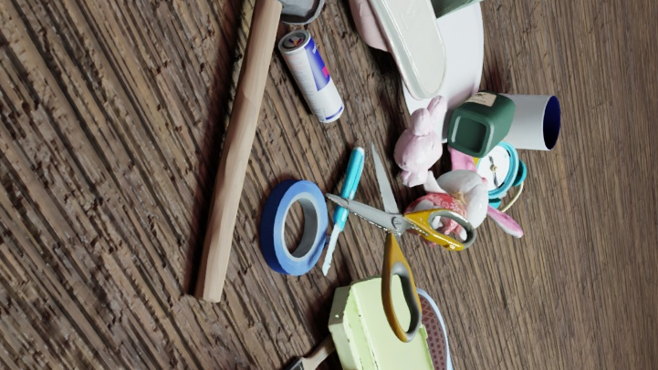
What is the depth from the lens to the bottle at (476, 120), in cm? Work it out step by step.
Edge pixels: (448, 124), (511, 124)
Actual size across the view ≈ 8.5 cm
Size in pixels = 511 - 448 = 63 px
Focal length ≈ 840 px
Distance = focal length × actual size / size in pixels = 840 × 8.5 / 63 = 113.3 cm
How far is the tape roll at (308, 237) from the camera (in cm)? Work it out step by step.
Edge pixels: (295, 179), (295, 276)
Actual size across the view ≈ 9.6 cm
Size in pixels = 276 - 179 = 97 px
Distance = focal length × actual size / size in pixels = 840 × 9.6 / 97 = 83.1 cm
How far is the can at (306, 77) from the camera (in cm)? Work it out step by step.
Edge pixels: (289, 32), (336, 120)
Actual size across the view ≈ 9.7 cm
Size in pixels = √((336 - 289)² + (120 - 32)²) = 100 px
Distance = focal length × actual size / size in pixels = 840 × 9.7 / 100 = 81.5 cm
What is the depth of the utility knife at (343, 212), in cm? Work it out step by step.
Edge pixels: (360, 146), (326, 275)
Actual size across the view ≈ 14.1 cm
Size in pixels = √((360 - 326)² + (275 - 146)²) = 133 px
Distance = focal length × actual size / size in pixels = 840 × 14.1 / 133 = 89.1 cm
